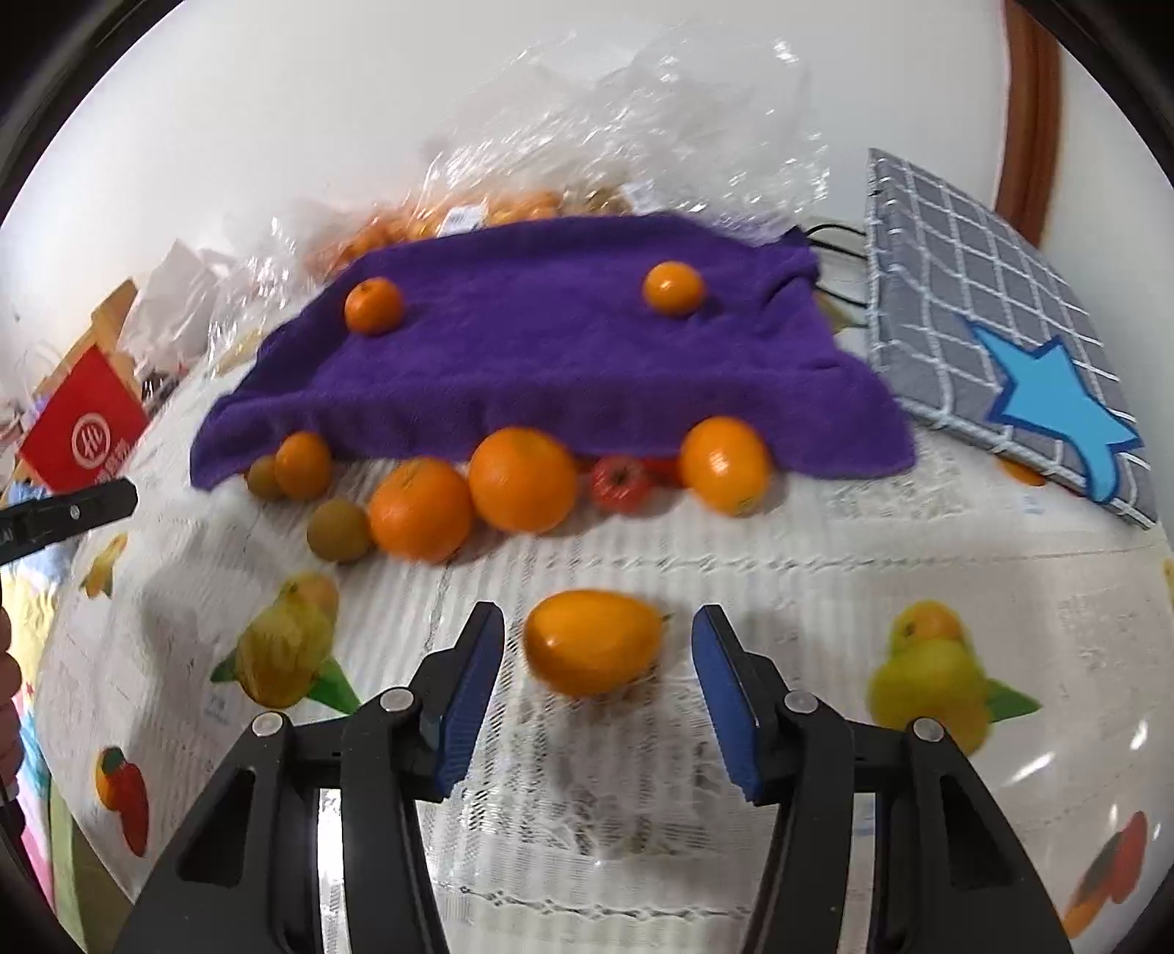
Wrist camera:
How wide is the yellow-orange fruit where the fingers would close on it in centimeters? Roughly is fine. The width of the yellow-orange fruit is 4 centimetres.
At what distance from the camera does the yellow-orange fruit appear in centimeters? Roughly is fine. From the lens, the yellow-orange fruit is about 12 centimetres away.
